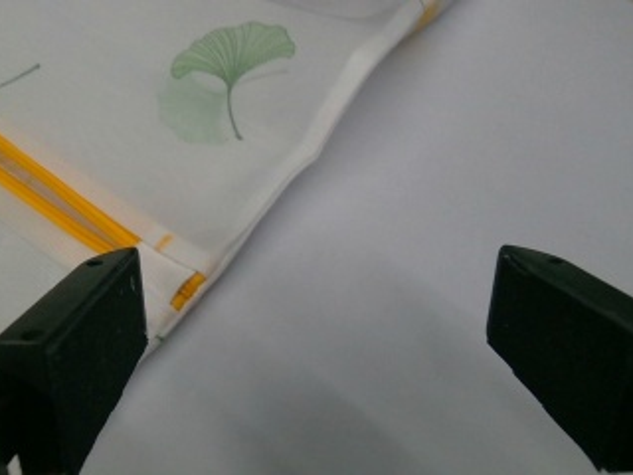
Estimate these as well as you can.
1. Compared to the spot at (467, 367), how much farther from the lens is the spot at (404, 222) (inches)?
1.1 inches behind.
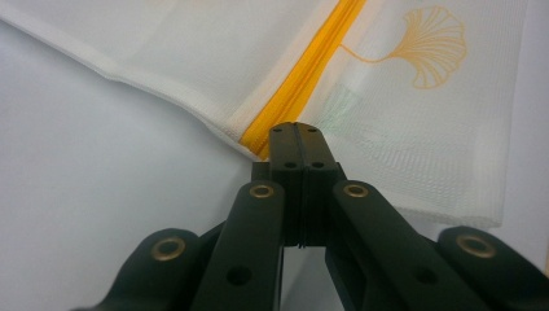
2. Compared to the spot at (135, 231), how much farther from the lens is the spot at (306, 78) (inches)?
1.2 inches behind.
